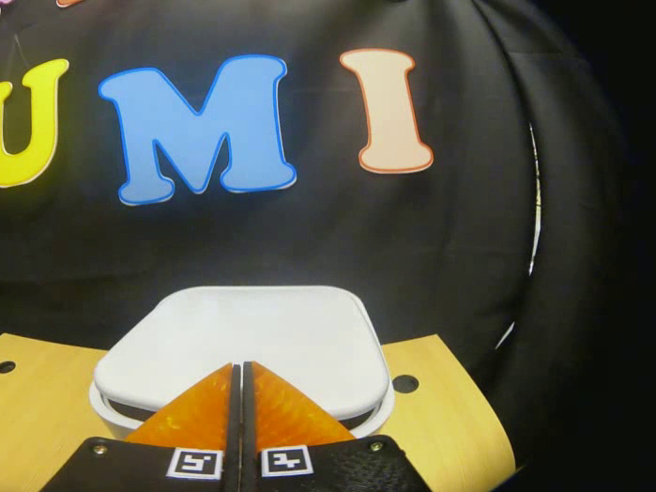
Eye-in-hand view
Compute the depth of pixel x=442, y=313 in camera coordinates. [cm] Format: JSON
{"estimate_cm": 69}

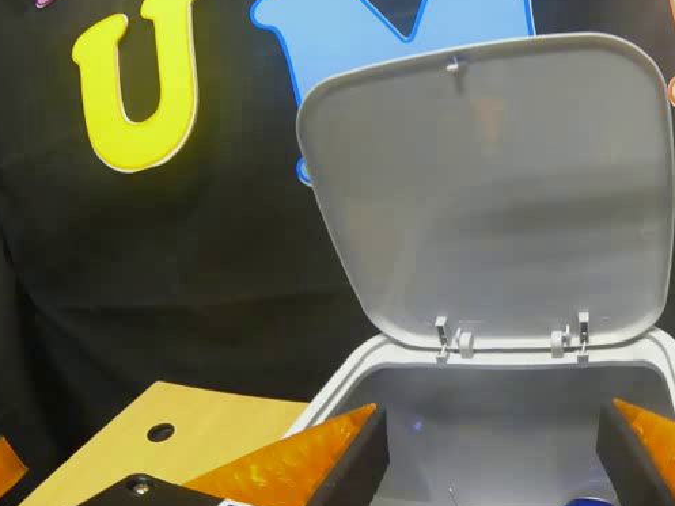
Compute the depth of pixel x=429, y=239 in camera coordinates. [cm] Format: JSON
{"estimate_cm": 24}

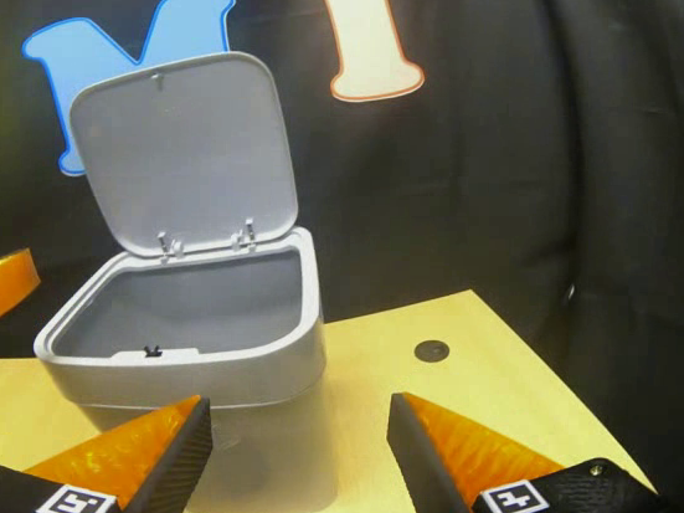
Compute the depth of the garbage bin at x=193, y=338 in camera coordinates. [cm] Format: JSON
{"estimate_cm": 41}

